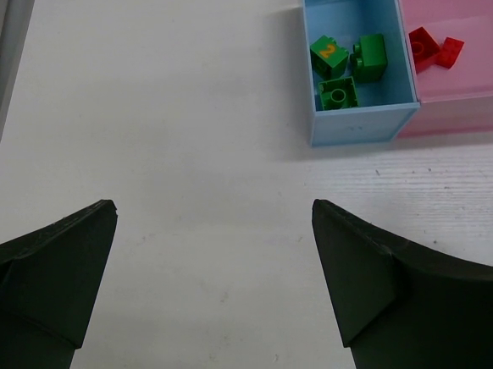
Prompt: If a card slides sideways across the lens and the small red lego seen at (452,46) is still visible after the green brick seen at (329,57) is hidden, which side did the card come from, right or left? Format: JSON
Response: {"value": "left"}

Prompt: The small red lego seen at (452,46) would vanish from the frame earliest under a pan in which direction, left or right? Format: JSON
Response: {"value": "left"}

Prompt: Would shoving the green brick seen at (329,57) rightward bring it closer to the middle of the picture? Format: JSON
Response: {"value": "no"}

